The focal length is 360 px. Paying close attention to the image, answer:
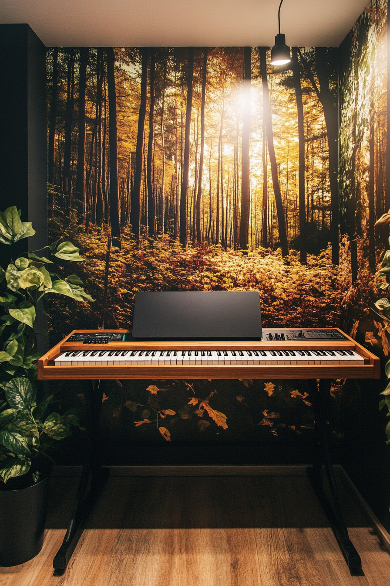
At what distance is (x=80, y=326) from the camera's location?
8.10 ft

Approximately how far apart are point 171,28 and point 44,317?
1.97 m

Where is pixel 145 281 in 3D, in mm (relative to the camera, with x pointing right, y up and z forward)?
(-340, 76, 2453)

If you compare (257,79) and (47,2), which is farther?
(257,79)

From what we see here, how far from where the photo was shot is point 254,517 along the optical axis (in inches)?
80.7

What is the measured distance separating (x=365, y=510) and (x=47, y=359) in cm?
197

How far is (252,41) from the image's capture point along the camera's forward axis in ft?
7.63

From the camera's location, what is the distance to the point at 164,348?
201 centimetres

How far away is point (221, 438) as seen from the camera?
8.07ft

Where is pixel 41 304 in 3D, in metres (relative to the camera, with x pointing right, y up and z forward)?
(-1.01, -0.08, 2.37)

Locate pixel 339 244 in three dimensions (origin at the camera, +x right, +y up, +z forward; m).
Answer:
(0.98, 0.33, 2.43)

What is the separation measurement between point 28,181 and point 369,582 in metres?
2.74

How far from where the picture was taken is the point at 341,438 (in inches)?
97.8

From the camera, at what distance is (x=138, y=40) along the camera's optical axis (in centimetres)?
232

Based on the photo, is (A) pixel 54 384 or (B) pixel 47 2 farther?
(A) pixel 54 384

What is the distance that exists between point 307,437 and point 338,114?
2187 mm

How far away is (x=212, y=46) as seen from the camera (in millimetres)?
2387

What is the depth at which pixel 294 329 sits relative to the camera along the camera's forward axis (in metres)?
2.25

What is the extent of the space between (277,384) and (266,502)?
71cm

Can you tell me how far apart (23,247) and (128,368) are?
1009 mm
